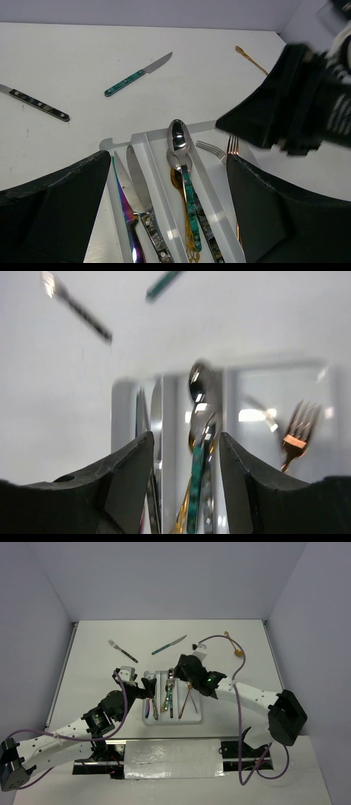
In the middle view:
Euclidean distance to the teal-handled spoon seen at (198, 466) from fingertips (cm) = 12.5
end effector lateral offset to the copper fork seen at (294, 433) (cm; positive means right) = 11.0
